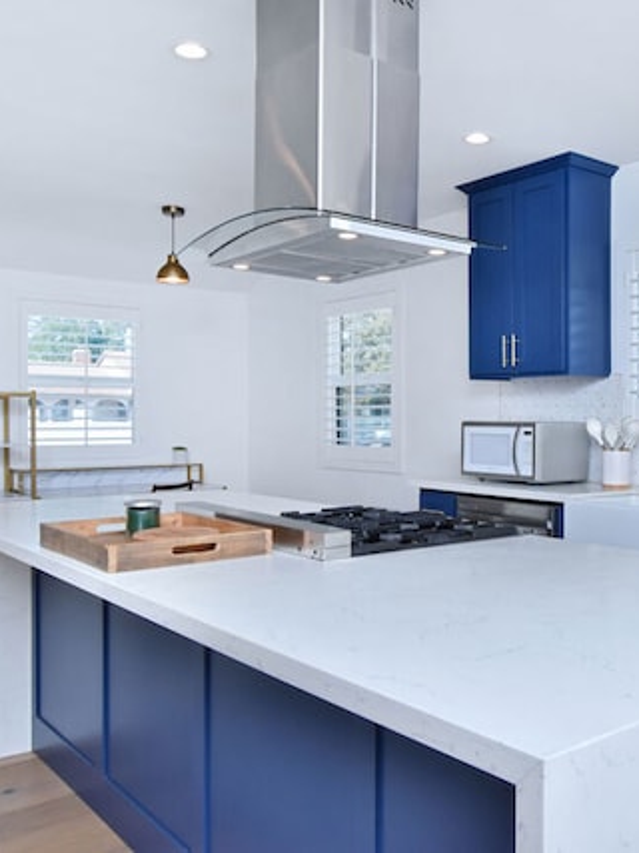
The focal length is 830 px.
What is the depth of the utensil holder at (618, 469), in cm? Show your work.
Endpoints: (616, 449), (616, 488)
Actual size ≈ 18.2 cm
Size in the image = 488 - 449 = 39 px
Depth = focal length · actual size / size in the image = 830 · 18.2 / 39 = 387.3 cm
